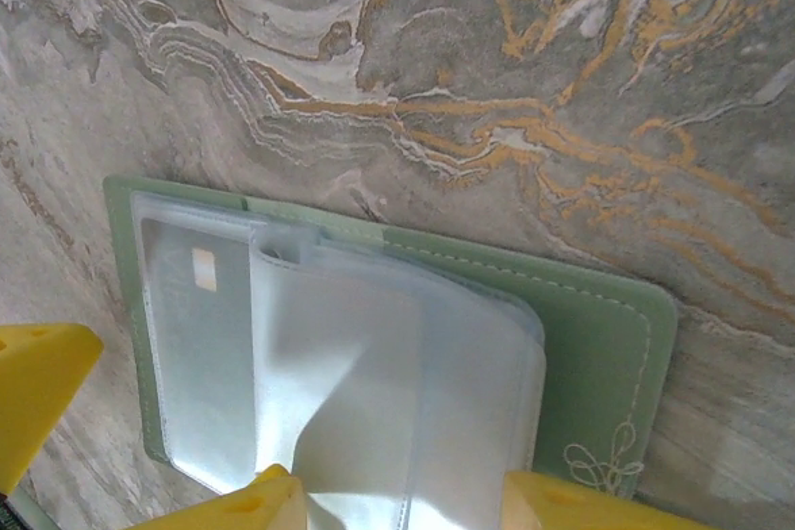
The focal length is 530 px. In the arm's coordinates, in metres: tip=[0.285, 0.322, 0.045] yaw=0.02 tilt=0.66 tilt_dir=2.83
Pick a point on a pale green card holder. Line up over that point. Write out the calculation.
Pale green card holder: pixel (607, 325)
Spot straight below the gripper: (447, 462)
Offset right in the picture ≈ 0.025 m
Offset up in the picture ≈ 0.030 m
Picture right, in the arm's axes = (cos(yaw), sin(yaw)) = (cos(0.02), sin(0.02)) = (1.000, 0.020)
Picture up, in the arm's axes = (-sin(yaw), cos(yaw)) = (-0.020, 1.000)
Move = offset right · picture right + offset up · picture up = 0.025 · (1.000, 0.020) + 0.030 · (-0.020, 1.000) = (0.024, 0.030) m
New position = tip + move = (0.285, 0.322) + (0.024, 0.030) = (0.309, 0.352) m
Length of the move = √(0.024² + 0.030²) = 0.038 m
Lined up already (within 0.02 m)? 0.038 ≥ 0.02, so no
